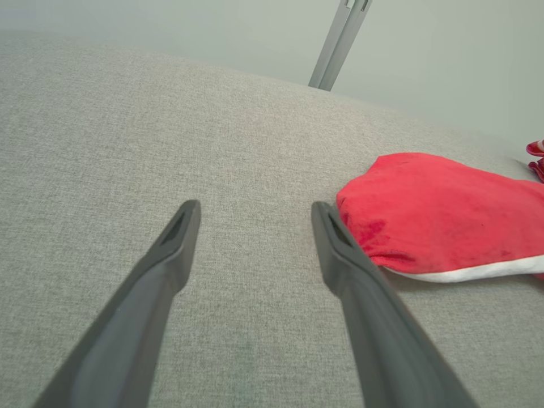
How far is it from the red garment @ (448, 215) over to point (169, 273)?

About 206mm.

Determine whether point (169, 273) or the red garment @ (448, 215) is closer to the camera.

Point (169, 273).

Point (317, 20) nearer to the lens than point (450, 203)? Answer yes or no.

No.

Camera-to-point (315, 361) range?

About 164mm.

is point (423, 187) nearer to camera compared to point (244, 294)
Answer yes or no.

No.

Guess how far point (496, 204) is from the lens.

About 231mm.

